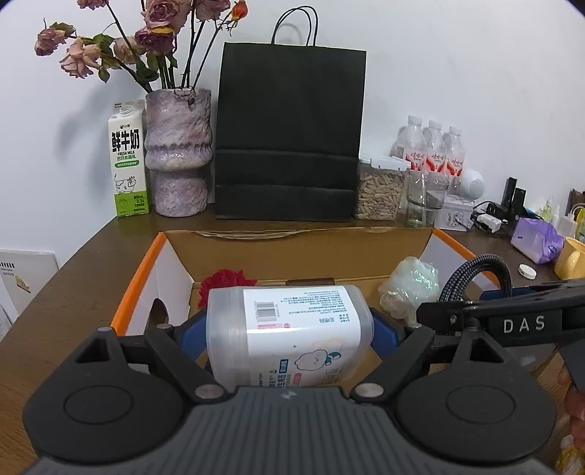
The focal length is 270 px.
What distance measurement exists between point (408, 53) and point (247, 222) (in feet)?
1.759

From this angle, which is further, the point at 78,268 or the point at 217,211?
the point at 217,211

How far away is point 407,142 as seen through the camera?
532mm

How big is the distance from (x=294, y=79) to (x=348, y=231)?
29.6 centimetres

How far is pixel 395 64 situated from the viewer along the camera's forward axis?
48.7 cm

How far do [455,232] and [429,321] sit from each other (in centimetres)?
45.7

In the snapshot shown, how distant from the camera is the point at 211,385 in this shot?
6.1 cm

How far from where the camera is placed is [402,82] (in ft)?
1.665

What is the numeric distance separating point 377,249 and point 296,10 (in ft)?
1.702

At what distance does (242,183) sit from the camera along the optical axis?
1.565 ft

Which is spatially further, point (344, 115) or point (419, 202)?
point (419, 202)

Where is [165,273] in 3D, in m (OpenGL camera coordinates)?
(-0.116, -0.027, -0.236)

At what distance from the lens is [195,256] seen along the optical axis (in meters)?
0.283

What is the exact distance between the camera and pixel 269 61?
0.394 m

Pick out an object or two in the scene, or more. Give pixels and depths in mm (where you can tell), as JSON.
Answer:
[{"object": "white label", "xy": [289, 329]}, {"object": "milk carton", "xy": [128, 164], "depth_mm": 451}, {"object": "black paper bag", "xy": [289, 135], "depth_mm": 449}, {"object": "glass", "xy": [424, 199]}, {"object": "cable", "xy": [470, 275]}, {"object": "open cardboard box", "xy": [293, 249], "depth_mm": 300}]

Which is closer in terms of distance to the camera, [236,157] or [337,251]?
[337,251]

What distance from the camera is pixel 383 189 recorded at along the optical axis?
508 millimetres

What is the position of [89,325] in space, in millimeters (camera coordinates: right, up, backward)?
(-213, -85, -222)
